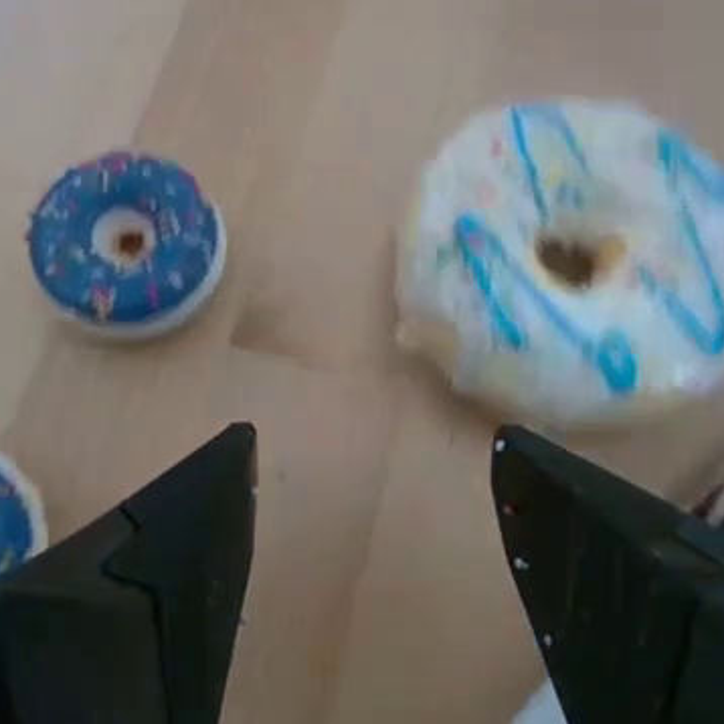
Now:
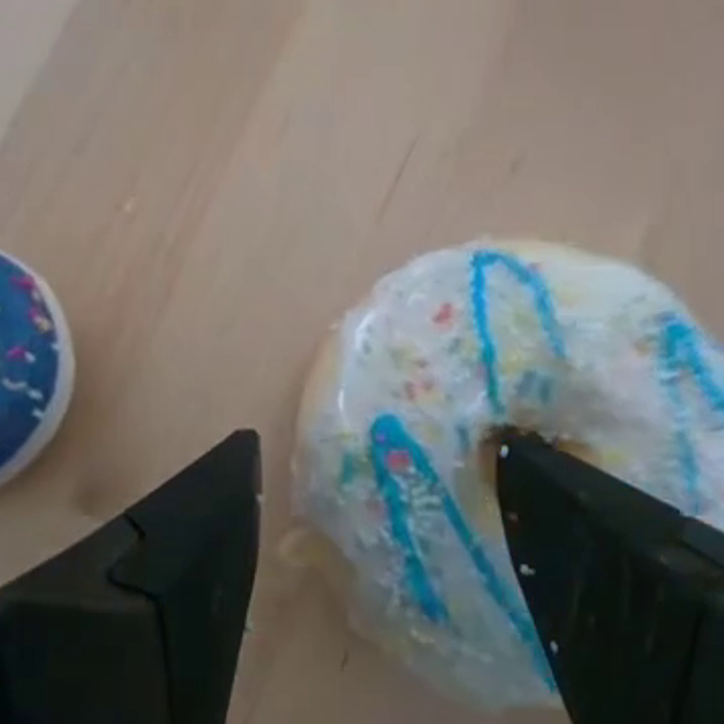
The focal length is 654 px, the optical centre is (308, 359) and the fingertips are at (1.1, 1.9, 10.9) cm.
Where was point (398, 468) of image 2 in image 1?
[478, 249]
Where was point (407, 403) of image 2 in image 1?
[478, 208]
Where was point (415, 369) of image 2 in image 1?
[481, 185]
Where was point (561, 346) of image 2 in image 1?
[584, 163]
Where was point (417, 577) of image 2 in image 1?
[502, 321]
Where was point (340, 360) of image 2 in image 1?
[425, 190]
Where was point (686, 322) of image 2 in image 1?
[677, 137]
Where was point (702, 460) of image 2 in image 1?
[701, 225]
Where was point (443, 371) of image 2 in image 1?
[501, 185]
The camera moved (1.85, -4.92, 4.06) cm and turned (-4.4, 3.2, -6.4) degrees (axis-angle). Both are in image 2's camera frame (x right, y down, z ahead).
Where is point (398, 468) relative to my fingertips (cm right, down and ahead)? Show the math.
In image 1: (478, 249)
Lens distortion: small
Without the rotation = (478, 249) rotated by (4.4, -3.2, 6.4) degrees = (456, 216)
Shift in y = 216 - 468 = -252 px
Pixels from centre = 216 - 359 = -143 px
Depth = (focal length * move down - pixels from centre * move ahead) / shift = (654 * (-4.92) - (-143) * 4.06) / (-252) = (-3217.68 - (-580.58)) / (-252) = -2637.1 / (-252) = 10.5 cm
Right of the camera = (x - centre x) * depth / focal length = (398 - 308) * 10.5 / 654 = 1.4 cm
Down from the camera = (y - centre y) * depth / focal length = (468 - 359) * 10.5 / 654 = 1.8 cm
From the fingertips = (right, down, depth) - fingertips = (1.4, 1.8, 10.5) - (1.1, 1.9, 10.9) = (0.3, -0.1, -0.4) cm
Between the fingers? yes
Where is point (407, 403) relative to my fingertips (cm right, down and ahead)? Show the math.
In image 1: (478, 208)
Lens distortion: small
Without the rotation = (478, 208) rotated by (4.4, -3.2, 6.4) degrees = (461, 175)
Shift in y = 175 - 403 = -228 px
Pixels from centre = 175 - 359 = -184 px
Depth = (focal length * move down - pixels from centre * move ahead) / shift = (654 * (-4.92) - (-184) * 4.06) / (-228) = (-3217.68 - (-747.04)) / (-228) = -2470.64 / (-228) = 10.8 cm
Right of the camera = (x - centre x) * depth / focal length = (407 - 308) * 10.8 / 654 = 1.6 cm
Down from the camera = (y - centre y) * depth / focal length = (403 - 359) * 10.8 / 654 = 0.7 cm
From the fingertips = (right, down, depth) - fingertips = (1.6, 0.7, 10.8) - (1.1, 1.9, 10.9) = (0.5, -1.2, -0.1) cm
Between the fingers? maybe
